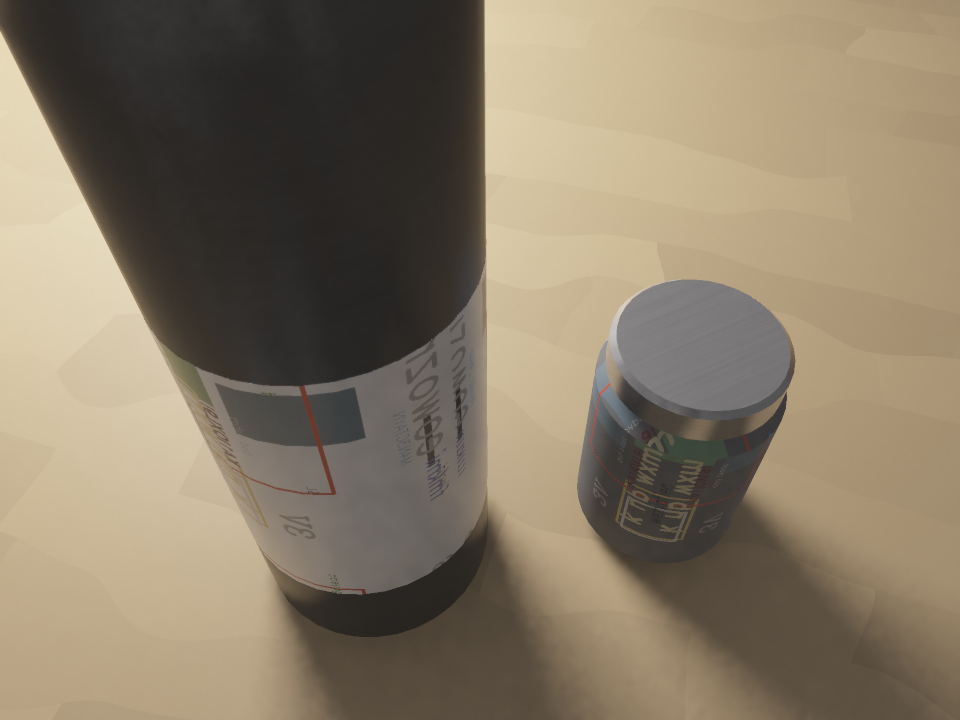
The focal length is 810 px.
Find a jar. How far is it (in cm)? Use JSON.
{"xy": [681, 417], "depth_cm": 24.2}
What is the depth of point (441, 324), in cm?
18.6
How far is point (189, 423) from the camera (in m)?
0.360
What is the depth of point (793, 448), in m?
0.349
